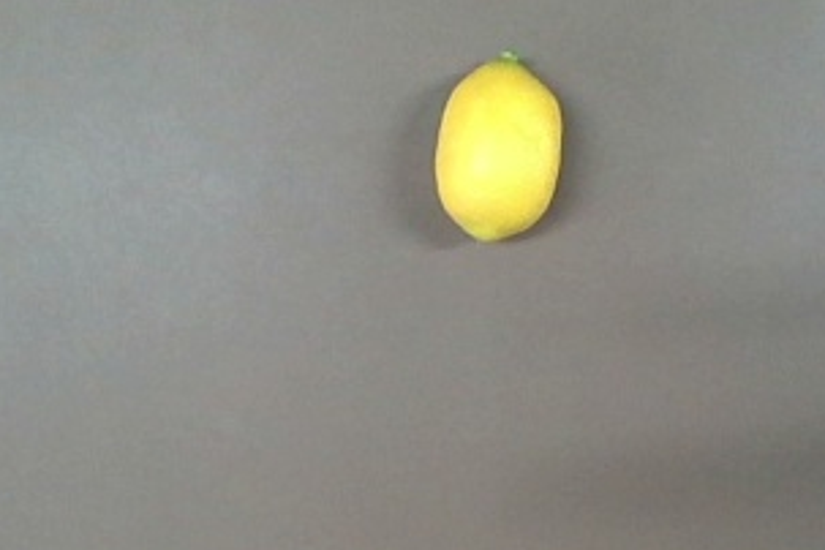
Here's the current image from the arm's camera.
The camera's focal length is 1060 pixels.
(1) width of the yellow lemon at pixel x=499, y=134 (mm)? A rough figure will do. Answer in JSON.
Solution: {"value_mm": 59}
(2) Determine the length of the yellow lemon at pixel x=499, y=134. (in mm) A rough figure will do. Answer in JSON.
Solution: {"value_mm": 88}
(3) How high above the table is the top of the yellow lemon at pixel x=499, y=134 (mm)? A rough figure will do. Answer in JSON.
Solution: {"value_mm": 56}
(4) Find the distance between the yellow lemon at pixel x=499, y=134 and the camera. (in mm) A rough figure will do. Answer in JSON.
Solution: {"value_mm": 502}
